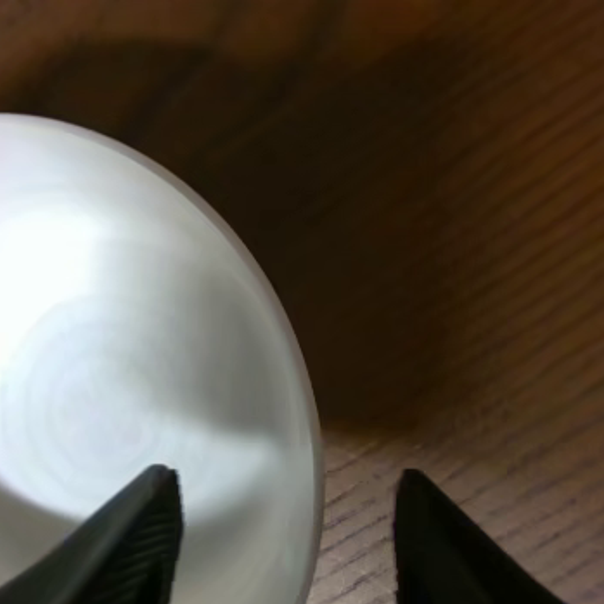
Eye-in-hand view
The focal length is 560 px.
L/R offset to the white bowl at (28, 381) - 0.066 meters left
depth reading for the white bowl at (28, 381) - 0.146 meters
